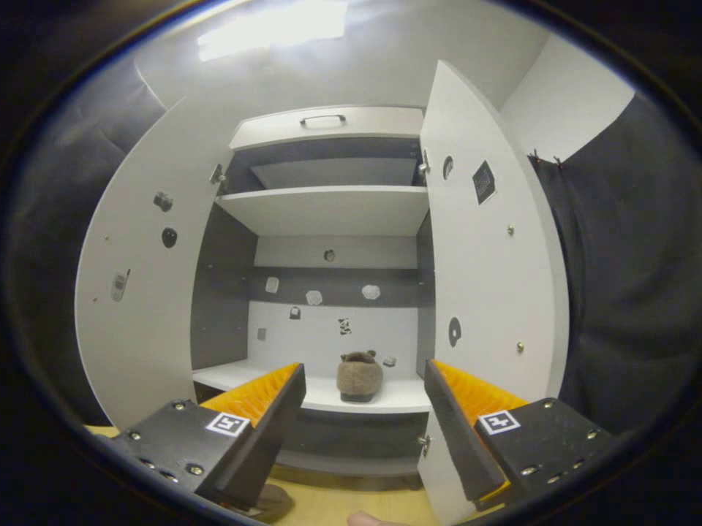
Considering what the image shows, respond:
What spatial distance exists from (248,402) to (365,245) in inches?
24.06

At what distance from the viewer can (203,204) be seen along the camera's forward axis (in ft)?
1.380

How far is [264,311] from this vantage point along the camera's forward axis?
640 millimetres

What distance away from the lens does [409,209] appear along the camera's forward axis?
513mm

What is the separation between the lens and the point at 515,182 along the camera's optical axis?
0.136 meters

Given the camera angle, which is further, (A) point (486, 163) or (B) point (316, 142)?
(B) point (316, 142)

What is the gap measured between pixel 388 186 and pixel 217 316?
51.5 cm

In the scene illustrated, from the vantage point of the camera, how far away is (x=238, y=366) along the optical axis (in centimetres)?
51.5

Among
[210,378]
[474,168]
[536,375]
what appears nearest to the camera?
[536,375]

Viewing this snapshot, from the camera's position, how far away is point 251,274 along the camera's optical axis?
670mm

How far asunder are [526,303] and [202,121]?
24.42 inches

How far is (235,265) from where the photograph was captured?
583 millimetres

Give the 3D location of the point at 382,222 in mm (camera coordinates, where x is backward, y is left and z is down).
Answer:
(-592, -81, -119)

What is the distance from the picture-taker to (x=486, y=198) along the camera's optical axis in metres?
0.188

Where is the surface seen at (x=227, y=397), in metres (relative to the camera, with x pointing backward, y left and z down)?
(-0.088, 0.064, 0.076)

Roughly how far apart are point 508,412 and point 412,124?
62.5 centimetres

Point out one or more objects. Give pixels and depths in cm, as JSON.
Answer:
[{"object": "matching slipper", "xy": [358, 378], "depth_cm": 36.4}]

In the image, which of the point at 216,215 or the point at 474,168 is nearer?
the point at 474,168
